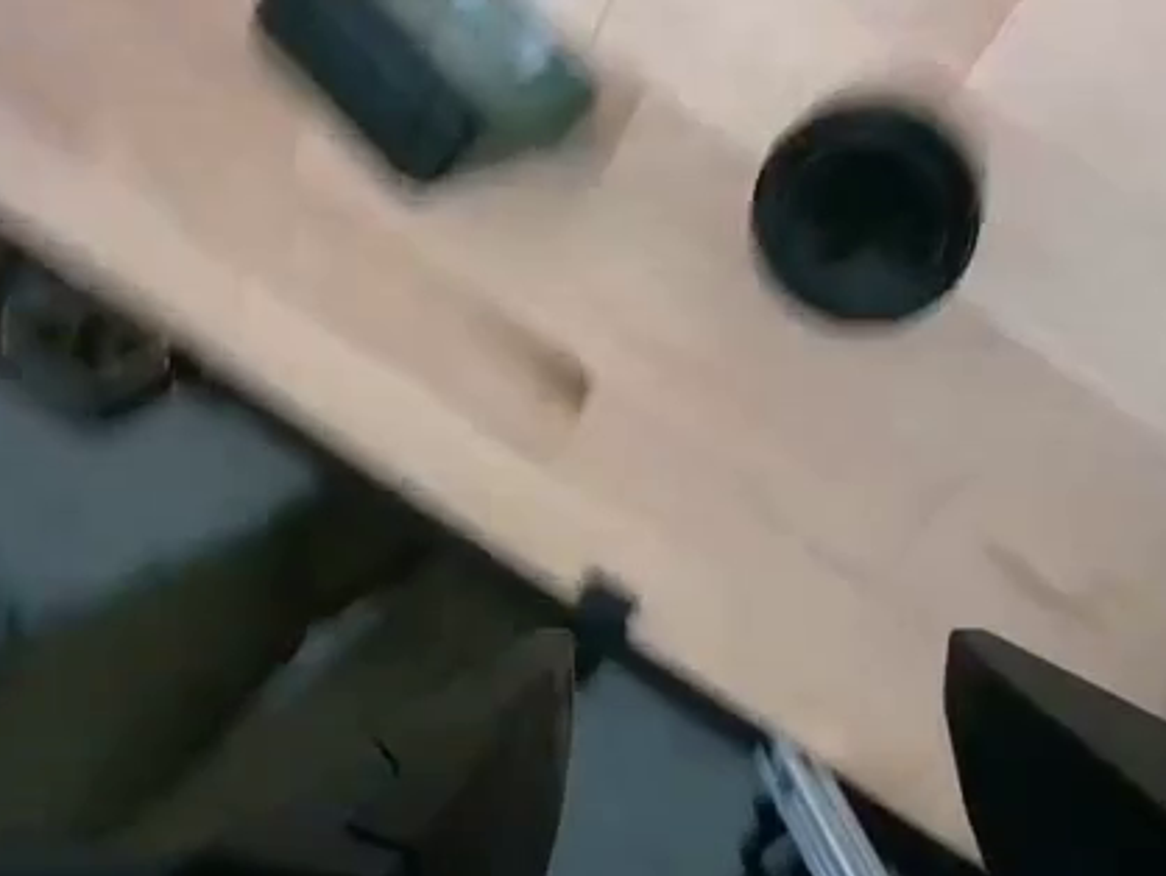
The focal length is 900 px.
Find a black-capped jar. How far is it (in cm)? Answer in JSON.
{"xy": [863, 207], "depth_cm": 16.8}
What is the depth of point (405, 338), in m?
0.337
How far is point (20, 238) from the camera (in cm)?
36.8
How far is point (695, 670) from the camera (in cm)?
37.8
